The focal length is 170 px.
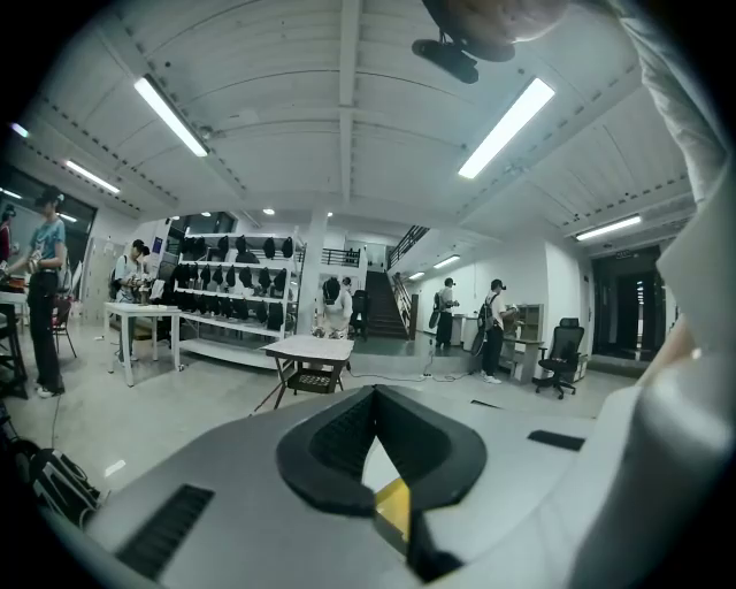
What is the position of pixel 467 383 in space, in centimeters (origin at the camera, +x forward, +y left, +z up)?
(225.3, -148.1, -132.7)

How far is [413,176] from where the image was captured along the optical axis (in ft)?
6.679

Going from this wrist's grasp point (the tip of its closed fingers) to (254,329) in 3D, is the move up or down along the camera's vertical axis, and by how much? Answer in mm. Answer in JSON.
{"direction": "down", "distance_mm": 359}

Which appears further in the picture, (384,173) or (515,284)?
(515,284)

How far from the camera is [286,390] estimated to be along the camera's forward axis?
5.440ft

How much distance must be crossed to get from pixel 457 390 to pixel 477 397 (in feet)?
0.982

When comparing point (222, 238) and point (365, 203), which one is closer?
point (222, 238)

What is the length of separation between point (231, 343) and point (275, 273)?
1.355 metres

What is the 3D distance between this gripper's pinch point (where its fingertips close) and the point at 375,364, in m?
2.685

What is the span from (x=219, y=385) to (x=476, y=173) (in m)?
3.441

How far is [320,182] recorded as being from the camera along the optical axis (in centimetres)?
229.6

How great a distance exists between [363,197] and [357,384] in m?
2.846

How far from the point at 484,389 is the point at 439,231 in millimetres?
3026

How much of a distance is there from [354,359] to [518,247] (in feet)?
11.590

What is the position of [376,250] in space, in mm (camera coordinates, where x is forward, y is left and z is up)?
(5579, -231, 1518)

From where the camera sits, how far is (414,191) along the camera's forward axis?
234.9cm

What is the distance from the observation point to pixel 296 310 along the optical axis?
2.442 m

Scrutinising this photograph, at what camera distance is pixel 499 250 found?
3.051 m

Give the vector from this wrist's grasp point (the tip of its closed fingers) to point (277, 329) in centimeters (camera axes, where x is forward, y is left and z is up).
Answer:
(191.6, 117.4, -37.2)

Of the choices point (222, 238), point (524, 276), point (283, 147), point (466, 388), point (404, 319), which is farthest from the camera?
point (404, 319)

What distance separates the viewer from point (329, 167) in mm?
1986

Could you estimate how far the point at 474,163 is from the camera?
123.9 centimetres

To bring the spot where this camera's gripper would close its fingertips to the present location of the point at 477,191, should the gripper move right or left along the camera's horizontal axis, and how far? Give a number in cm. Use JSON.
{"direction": "right", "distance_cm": 157.5}

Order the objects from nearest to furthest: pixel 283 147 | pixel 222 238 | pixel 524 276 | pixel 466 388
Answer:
pixel 283 147
pixel 222 238
pixel 466 388
pixel 524 276

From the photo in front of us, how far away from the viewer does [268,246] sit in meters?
1.957

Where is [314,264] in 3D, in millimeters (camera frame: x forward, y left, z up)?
(2528, 834, 488)

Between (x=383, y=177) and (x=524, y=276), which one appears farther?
(x=524, y=276)
